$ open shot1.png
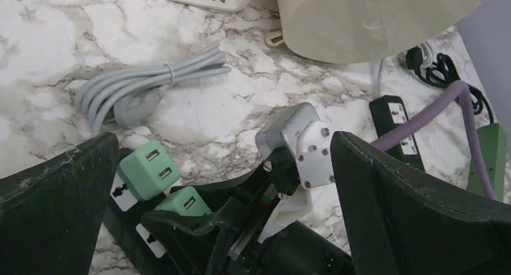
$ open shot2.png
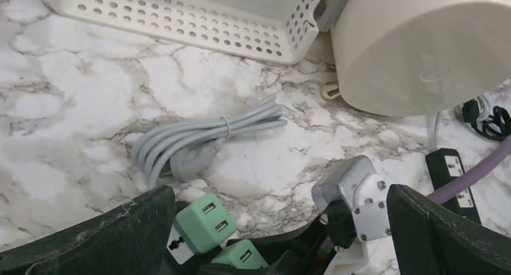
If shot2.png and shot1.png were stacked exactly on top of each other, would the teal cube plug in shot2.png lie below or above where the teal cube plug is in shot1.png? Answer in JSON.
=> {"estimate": "below"}
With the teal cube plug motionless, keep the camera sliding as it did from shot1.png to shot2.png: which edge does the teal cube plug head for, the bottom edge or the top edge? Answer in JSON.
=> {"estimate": "the bottom edge"}
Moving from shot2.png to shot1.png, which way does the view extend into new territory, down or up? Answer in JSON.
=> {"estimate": "down"}
